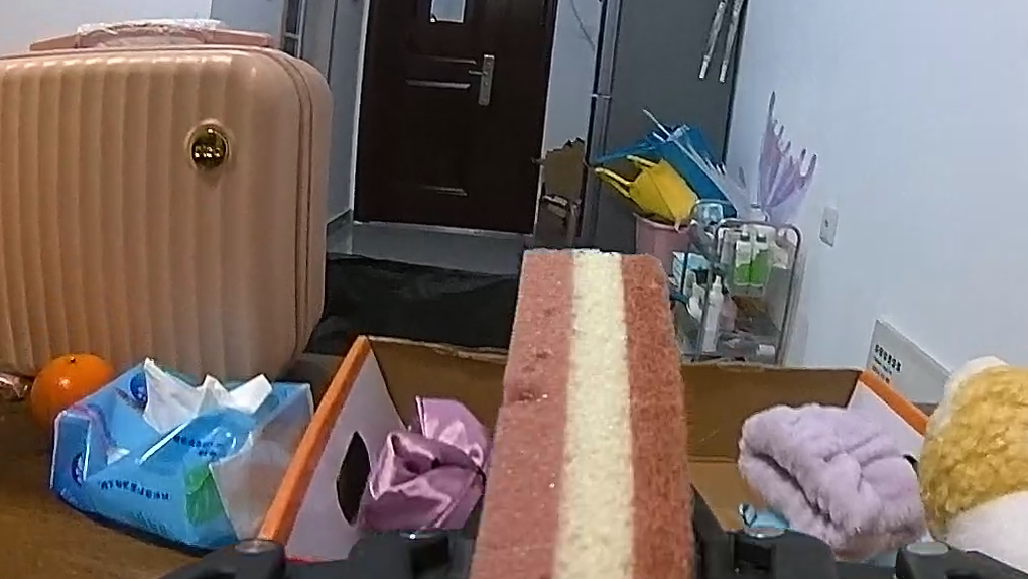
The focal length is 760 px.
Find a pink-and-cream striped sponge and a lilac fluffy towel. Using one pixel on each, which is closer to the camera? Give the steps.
Pink-and-cream striped sponge: at (587, 447), depth: about 11.4 cm
Lilac fluffy towel: at (829, 458), depth: about 33.7 cm
Comparison: 11.4 < 33.7
Closer: pink-and-cream striped sponge
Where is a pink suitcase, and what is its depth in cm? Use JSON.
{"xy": [125, 204], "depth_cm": 40.9}
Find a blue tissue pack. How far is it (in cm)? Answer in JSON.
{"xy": [185, 447], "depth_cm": 33.3}
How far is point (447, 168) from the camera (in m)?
4.73
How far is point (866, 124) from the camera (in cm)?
169.5
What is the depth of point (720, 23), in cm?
287.8
